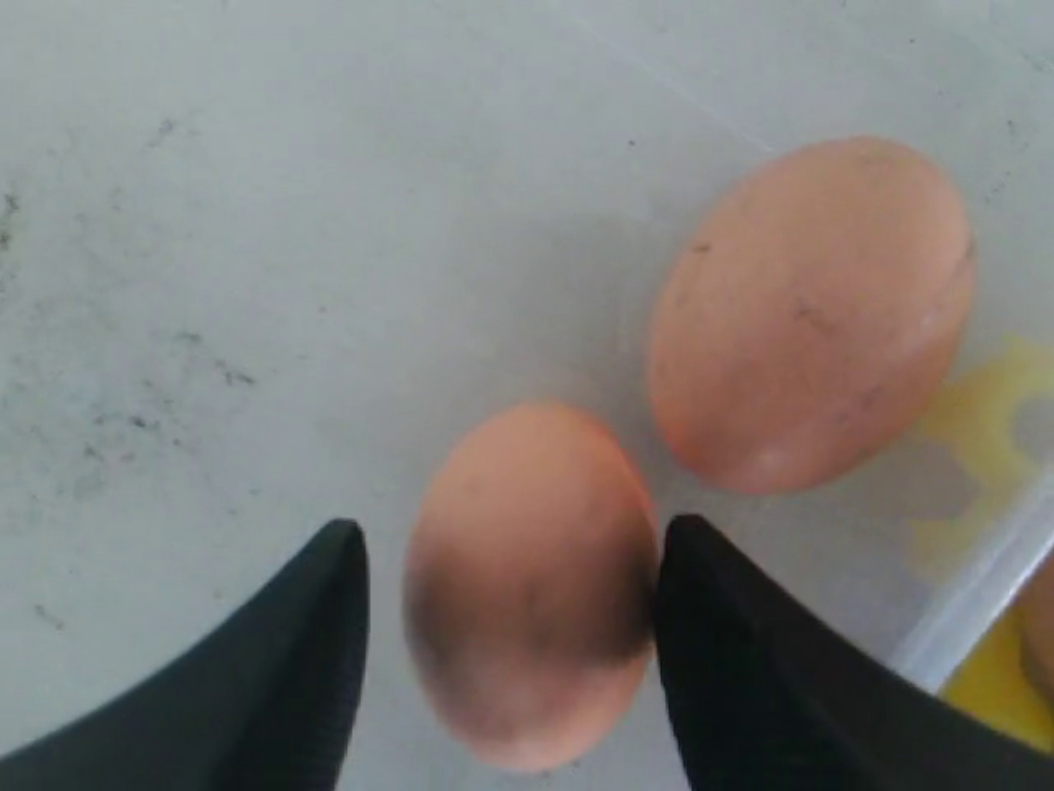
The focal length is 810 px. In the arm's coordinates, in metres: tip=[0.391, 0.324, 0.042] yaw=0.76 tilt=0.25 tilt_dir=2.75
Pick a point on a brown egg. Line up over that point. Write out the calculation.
Brown egg: at (532, 561)
Spot straight below the gripper: (521, 577)
Offset right in the image ≈ 0.002 m
Offset up in the image ≈ 0.005 m
Image right, in the arm's axes = (cos(yaw), sin(yaw)) = (cos(0.76), sin(0.76)) = (0.725, 0.689)
Image up, in the arm's axes = (-sin(yaw), cos(yaw)) = (-0.689, 0.725)
Move = offset right × image right + offset up × image up = 0.002 × (0.725, 0.689) + 0.005 × (-0.689, 0.725) = (-0.002, 0.005) m
New position = tip + move = (0.391, 0.324) + (-0.002, 0.005) = (0.389, 0.329) m
Length of the move = √((-0.002)² + 0.005²) = 0.005 m
Lined up before moving (within 0.02 m)? 0.005 < 0.02, so yes
